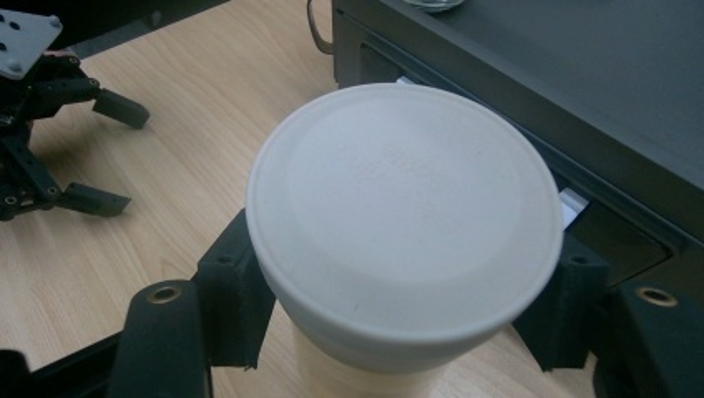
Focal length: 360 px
Need depth of pixel [626, 90] from the camera. Reply in plain English.
Answer: Depth: 17.1 centimeters.
Guess how far pixel [115, 178] is from the lens. Reply in plain English.
Answer: Estimated at 28.4 centimeters.
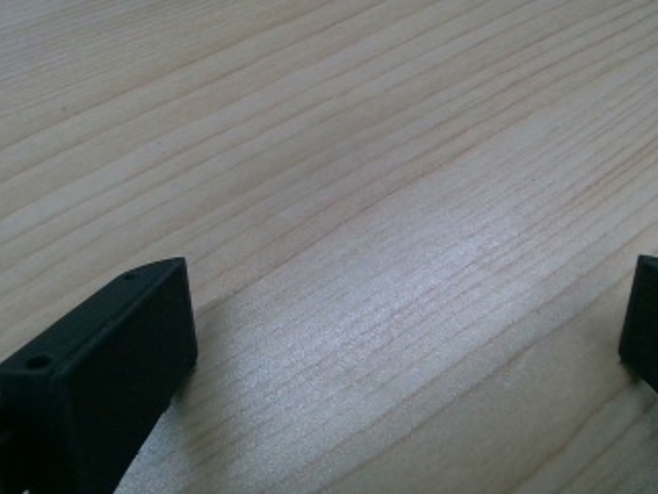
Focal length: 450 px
Need depth of pixel [358, 470] from the camera. Reply in plain English.
Answer: Depth: 11.2 centimeters.
Guess how far pixel [424, 332] is from the lens. Reply in plain English.
Answer: Estimated at 12.7 centimeters.
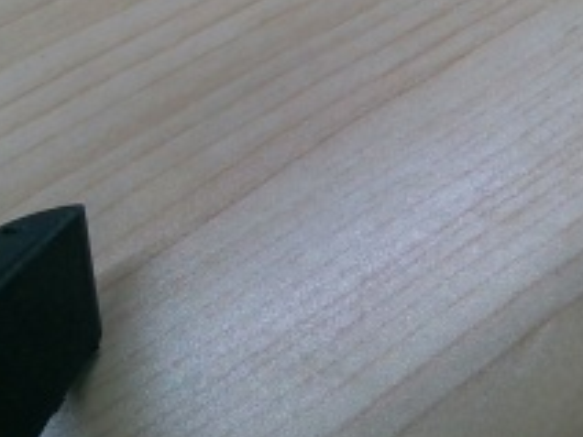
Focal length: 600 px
Need depth of pixel [435, 213] from the camera. Reply in plain English.
Answer: Depth: 13.6 centimeters.
Guess how far pixel [515, 17] is from the lens. Reply in plain English.
Answer: Estimated at 15.9 centimeters.
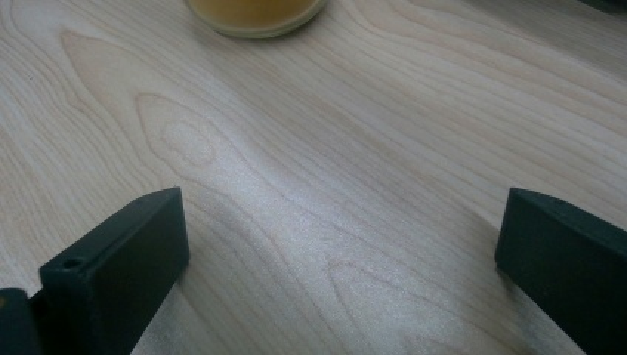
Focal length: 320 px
Need depth of pixel [207, 74] from the camera. Reply in plain English.
Answer: Depth: 12.0 centimeters.
Guess how far pixel [235, 241] is from the lens. Reply in plain English.
Answer: Estimated at 9.1 centimeters.
